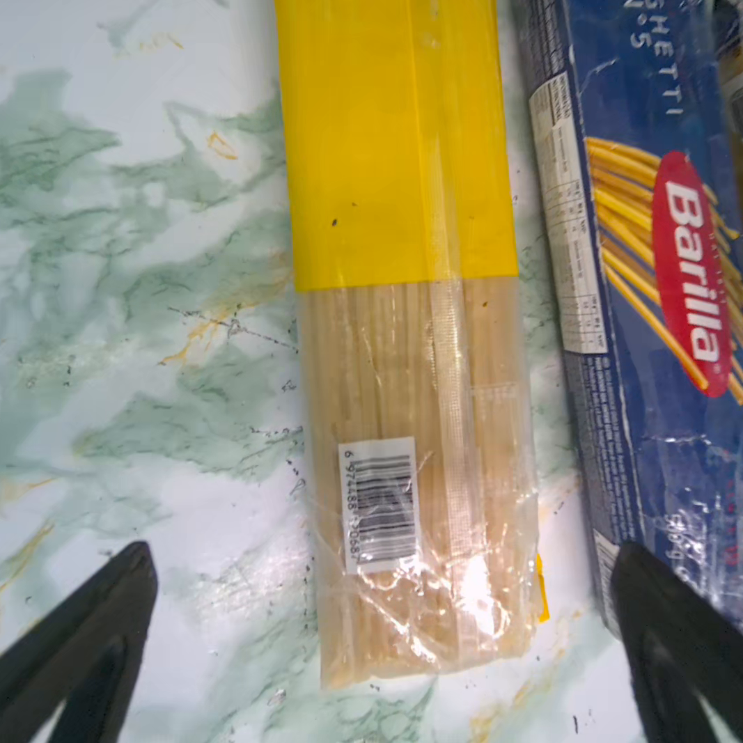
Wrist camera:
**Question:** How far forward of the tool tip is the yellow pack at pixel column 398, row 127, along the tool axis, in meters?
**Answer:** 0.104 metres from the fingertips.

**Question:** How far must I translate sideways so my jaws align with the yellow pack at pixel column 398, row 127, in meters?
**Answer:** It comes to 0.008 metres to the right.

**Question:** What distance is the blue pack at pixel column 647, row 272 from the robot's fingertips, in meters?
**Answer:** That's about 0.138 metres.

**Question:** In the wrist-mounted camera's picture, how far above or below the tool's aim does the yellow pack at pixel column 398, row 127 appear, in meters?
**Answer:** Around 0.066 metres up, I think.

